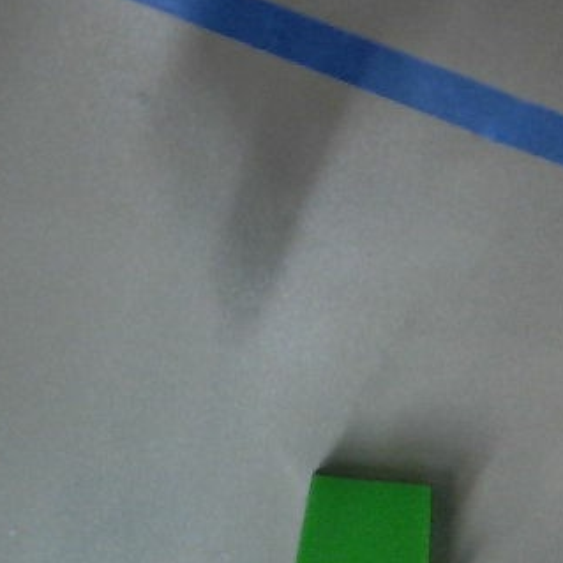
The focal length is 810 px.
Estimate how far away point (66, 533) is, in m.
0.26
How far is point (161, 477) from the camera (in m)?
0.24
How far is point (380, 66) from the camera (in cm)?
16.7
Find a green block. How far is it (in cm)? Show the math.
Position in the image: (366, 542)
Endpoints: (302, 539), (429, 544)
Apparent size = sqrt((429 - 302)^2 + (544 - 539)^2) = 127 px
True size: about 3.2 cm
Distance from the camera = focal length * true size / apparent size = 810 * 3.2 / 127 = 20.4 cm
